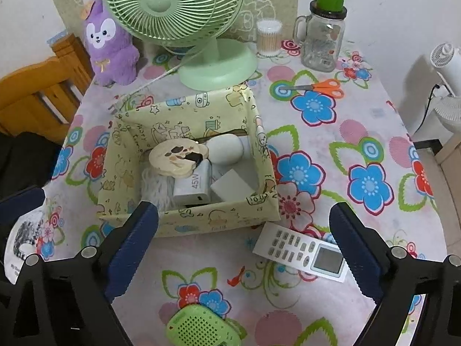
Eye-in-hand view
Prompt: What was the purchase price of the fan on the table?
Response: The photo cannot show that.

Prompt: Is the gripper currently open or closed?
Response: The gripper is open.

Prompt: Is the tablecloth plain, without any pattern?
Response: No, the tablecloth has a colorful floral pattern.

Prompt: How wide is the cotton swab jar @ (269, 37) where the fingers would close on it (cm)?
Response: 5.3

